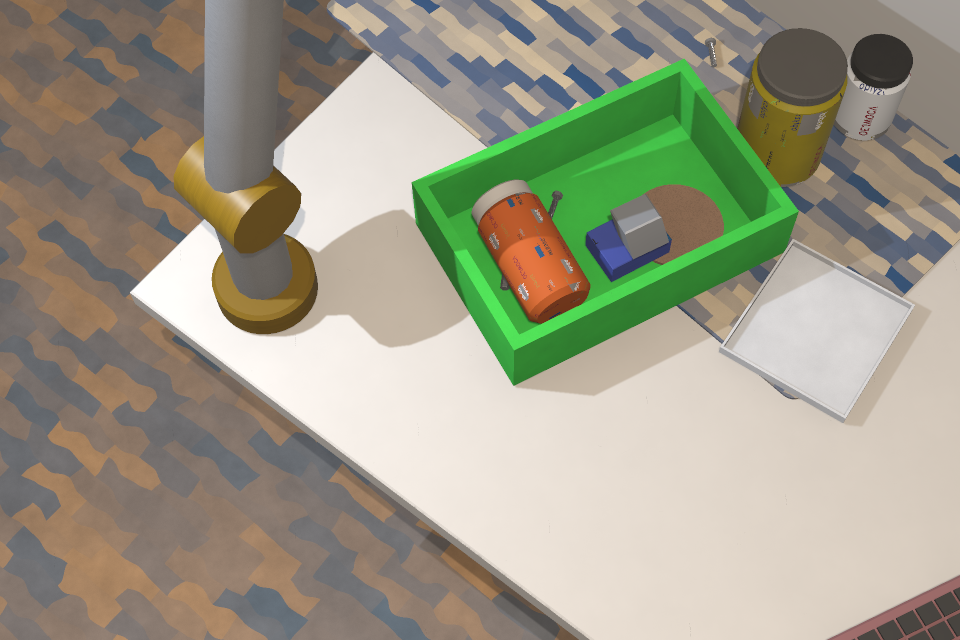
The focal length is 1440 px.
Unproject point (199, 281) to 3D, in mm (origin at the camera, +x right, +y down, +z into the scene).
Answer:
(-271, -37, 1397)

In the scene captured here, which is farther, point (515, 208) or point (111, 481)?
point (111, 481)

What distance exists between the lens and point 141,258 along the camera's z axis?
8.116 feet

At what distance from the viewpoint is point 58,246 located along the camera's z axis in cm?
248.7

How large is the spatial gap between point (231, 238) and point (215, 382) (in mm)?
1196

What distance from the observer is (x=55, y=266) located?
8.100 feet

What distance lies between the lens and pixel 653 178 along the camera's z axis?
1437 millimetres

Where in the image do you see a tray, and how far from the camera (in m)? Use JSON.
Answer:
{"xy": [817, 330], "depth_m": 1.357}

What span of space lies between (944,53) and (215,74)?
1050mm

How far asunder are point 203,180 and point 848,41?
1.016 m

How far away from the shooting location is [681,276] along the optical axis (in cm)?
132.2

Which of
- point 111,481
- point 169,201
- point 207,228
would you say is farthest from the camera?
point 169,201

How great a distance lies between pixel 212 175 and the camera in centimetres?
118.7

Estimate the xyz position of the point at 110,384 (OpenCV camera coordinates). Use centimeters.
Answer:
(-60.5, 10.6, 236.5)

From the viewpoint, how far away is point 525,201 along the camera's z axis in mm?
1343

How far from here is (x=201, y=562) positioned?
7.295 feet

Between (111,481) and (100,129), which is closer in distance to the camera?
(111,481)

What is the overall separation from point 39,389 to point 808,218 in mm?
1424
